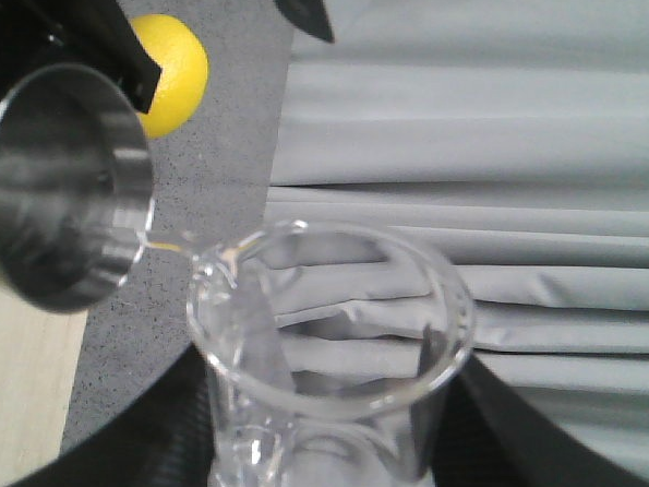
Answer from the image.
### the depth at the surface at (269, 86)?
0.680 m.

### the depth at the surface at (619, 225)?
0.597 m.

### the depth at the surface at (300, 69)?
0.762 m.

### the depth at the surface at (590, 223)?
0.600 m.

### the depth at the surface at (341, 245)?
0.139 m.

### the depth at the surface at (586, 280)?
0.580 m.

